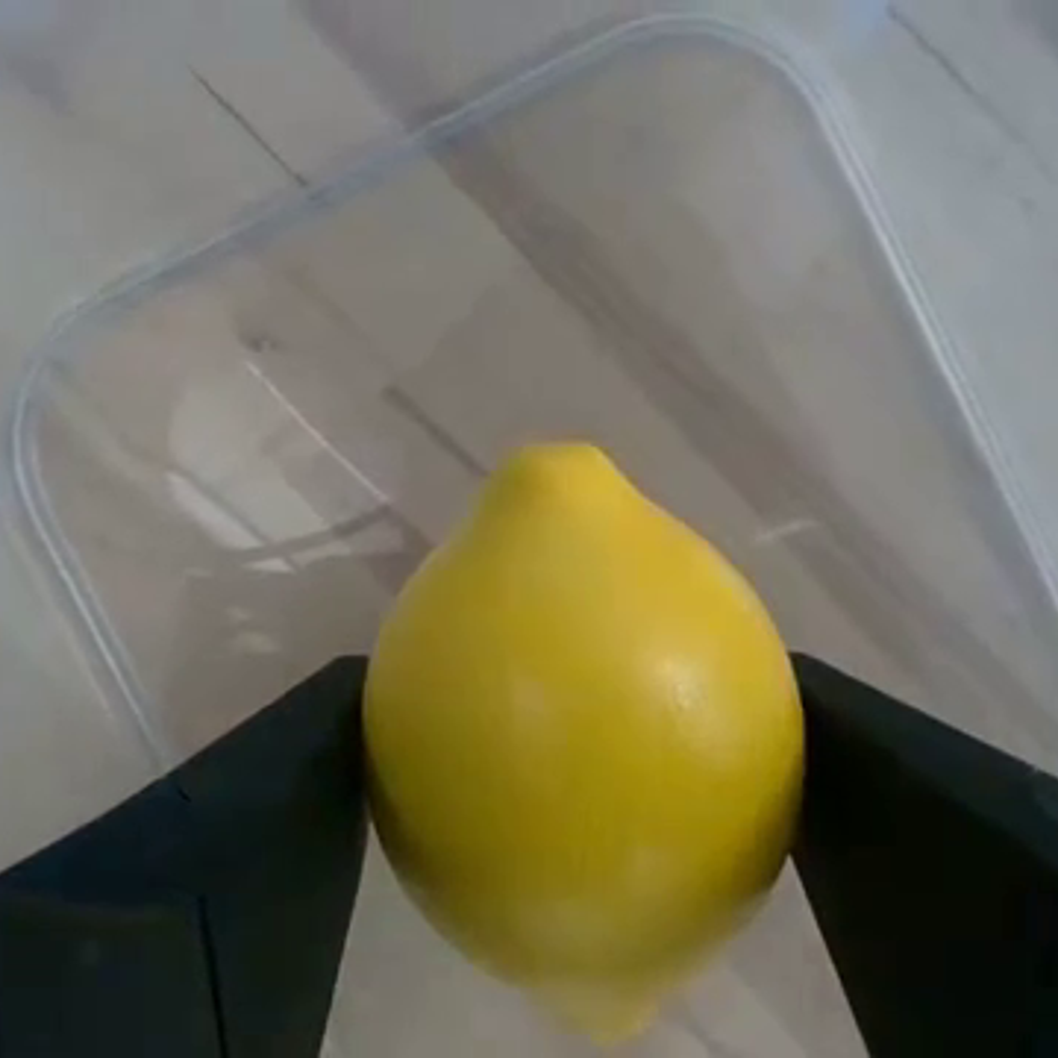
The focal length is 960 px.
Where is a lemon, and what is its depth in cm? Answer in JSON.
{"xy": [580, 700], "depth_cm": 7.9}
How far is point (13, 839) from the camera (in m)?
0.132
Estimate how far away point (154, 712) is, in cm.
13.1
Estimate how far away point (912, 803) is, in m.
0.074
